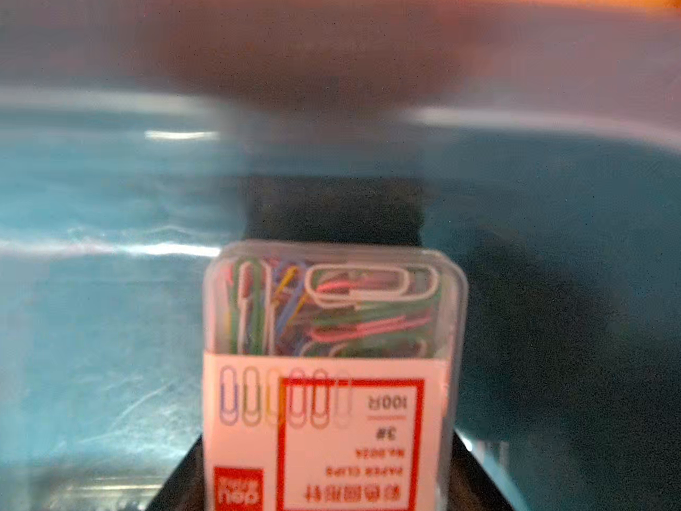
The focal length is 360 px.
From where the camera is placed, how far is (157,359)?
0.093m

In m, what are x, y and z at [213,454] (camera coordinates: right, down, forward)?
(-0.024, 0.034, 0.067)

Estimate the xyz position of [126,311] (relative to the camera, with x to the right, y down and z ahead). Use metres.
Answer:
(-0.055, 0.013, 0.090)

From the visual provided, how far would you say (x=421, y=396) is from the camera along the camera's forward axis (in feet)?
0.218

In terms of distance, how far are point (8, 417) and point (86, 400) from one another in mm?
21

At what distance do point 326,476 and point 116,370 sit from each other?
0.204 ft

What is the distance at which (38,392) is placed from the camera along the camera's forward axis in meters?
0.092

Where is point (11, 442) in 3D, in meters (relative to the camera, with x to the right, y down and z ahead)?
(-0.087, 0.046, 0.094)

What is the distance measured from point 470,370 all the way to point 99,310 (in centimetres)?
9.9

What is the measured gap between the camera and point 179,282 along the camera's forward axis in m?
0.090

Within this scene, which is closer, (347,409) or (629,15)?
(347,409)

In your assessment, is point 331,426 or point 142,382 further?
point 142,382

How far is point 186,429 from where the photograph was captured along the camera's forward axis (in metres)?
0.097

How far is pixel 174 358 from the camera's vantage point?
0.307 ft

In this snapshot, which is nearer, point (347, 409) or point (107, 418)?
point (347, 409)

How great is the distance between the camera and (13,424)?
0.093 m

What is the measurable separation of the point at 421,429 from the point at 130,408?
0.076 meters

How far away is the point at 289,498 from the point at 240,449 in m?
0.012

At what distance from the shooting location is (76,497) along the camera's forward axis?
0.098m

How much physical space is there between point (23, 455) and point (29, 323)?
3.4 centimetres

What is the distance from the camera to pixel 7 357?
9.0 centimetres
